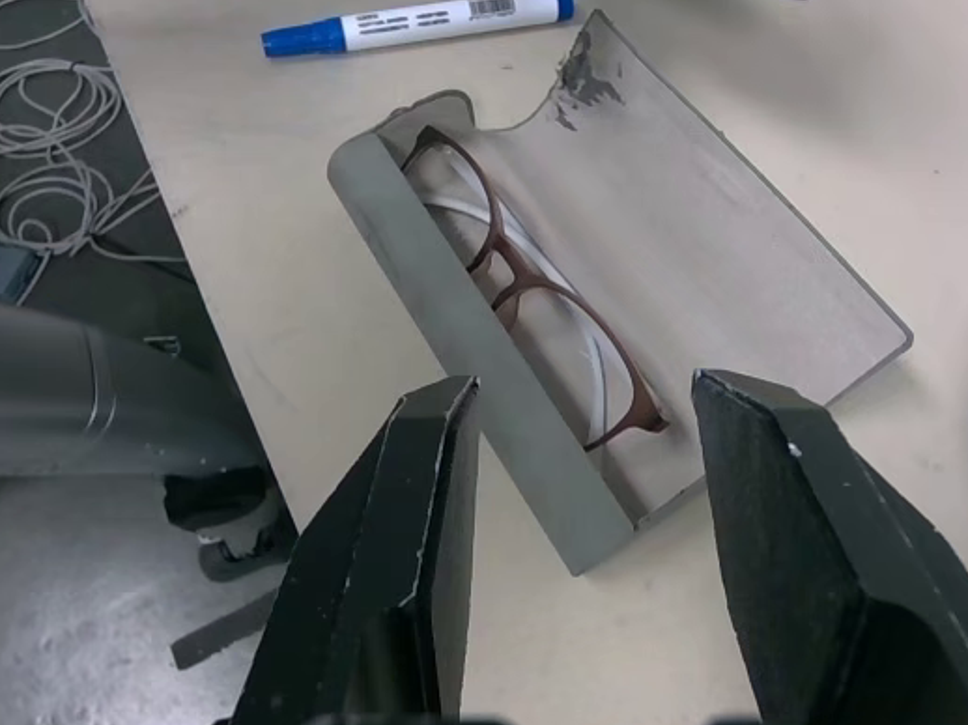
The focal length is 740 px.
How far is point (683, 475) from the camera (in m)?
0.212
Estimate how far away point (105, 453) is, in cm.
46.6
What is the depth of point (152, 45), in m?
0.283
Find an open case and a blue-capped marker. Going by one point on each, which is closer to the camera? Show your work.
Open case: pixel (660, 286), depth ≈ 23.7 cm
Blue-capped marker: pixel (415, 19), depth ≈ 27.9 cm
Compare the depths: 23.7 < 27.9
Closer: open case
